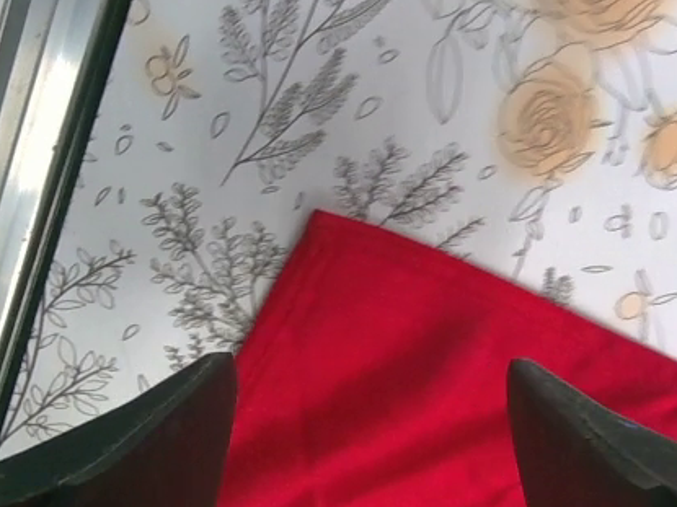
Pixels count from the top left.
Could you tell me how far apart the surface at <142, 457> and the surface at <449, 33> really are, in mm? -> Just about 121 mm.
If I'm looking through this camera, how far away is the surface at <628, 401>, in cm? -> That's 20.1 cm.
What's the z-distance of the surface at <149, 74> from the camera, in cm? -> Depth: 15.5 cm.
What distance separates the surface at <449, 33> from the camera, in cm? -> Close to 16.0 cm.
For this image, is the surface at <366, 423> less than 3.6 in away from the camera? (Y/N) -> N
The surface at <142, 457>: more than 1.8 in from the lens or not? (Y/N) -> Y
